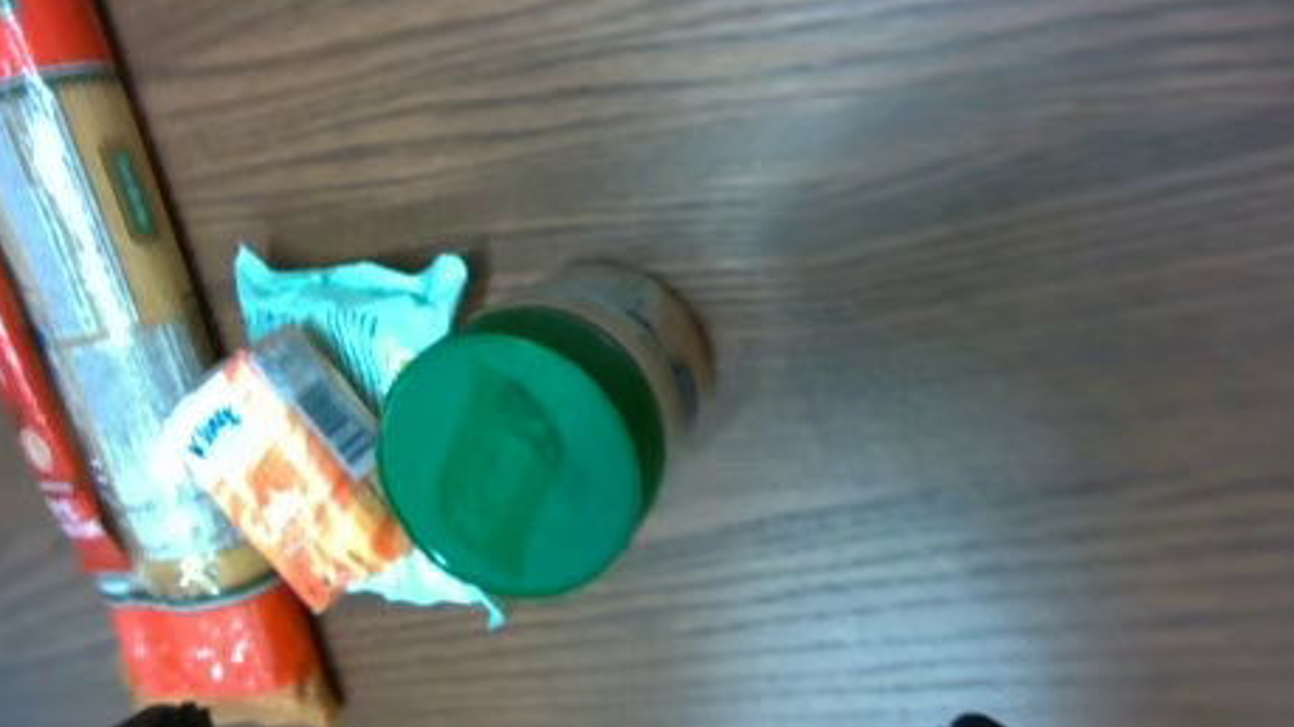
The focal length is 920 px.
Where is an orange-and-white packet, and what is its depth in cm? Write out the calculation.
Position in the image: (272, 438)
Opposite edges: (215, 372), (390, 563)
Span in pixels = √((390 - 215)² + (563 - 372)²) = 259 px
True span ≈ 7.2 cm
Depth = focal length · true span / span in pixels = 920 · 7.2 / 259 = 25.6 cm
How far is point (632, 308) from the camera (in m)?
0.237
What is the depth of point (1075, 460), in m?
0.246
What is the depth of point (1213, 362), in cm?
22.7
